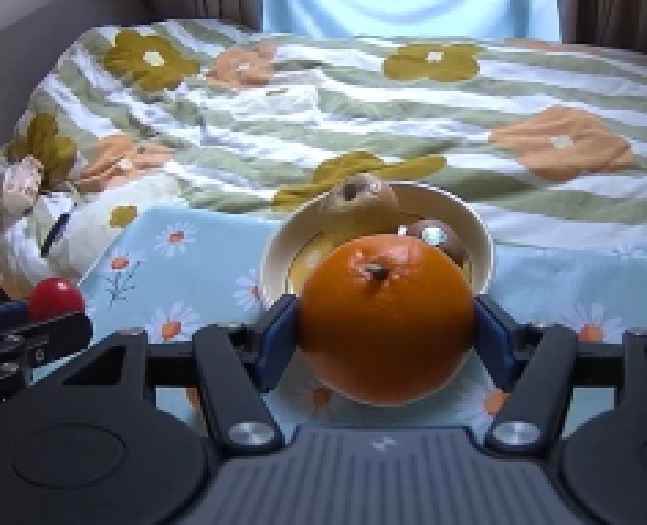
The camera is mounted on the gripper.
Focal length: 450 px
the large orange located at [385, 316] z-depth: 11.6 cm
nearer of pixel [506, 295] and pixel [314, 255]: Pixel [506, 295]
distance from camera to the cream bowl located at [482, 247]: 36.5 cm
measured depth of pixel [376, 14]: 148.1 cm
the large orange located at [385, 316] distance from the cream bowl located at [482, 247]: 27.6 cm
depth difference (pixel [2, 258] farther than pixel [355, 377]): 78.0 cm
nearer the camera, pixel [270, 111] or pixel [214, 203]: Pixel [214, 203]
